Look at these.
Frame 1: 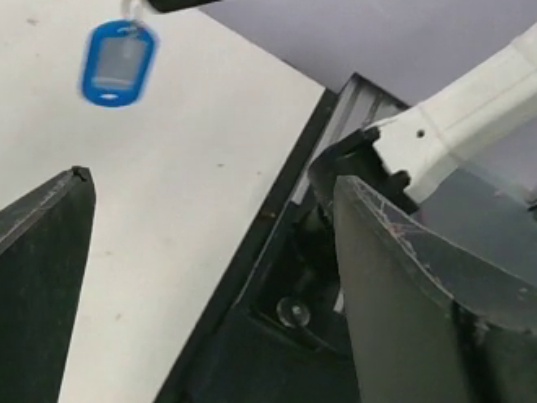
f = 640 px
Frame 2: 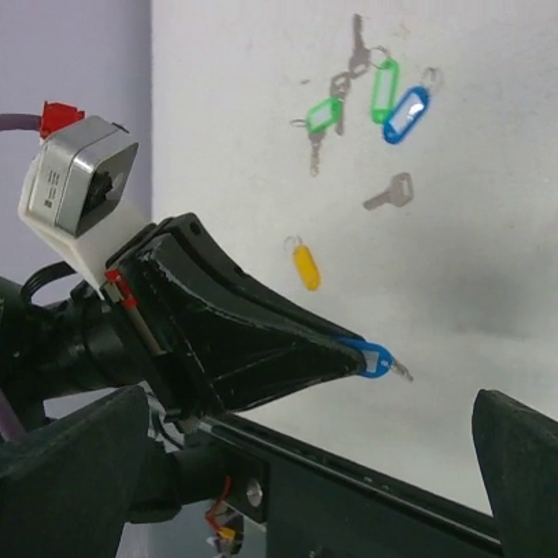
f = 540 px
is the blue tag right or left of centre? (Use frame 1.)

left

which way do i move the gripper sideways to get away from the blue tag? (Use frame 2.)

left

